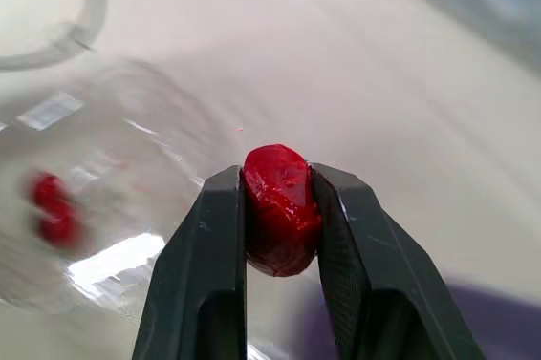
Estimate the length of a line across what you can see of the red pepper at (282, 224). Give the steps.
True size ≈ 3.3 cm
Endpoints: (279, 145), (285, 276)
Apparent size = √((285 - 279)² + (276 - 145)²) = 131 px
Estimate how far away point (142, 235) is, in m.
0.271
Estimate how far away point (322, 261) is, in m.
0.082
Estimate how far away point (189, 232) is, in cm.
6.9
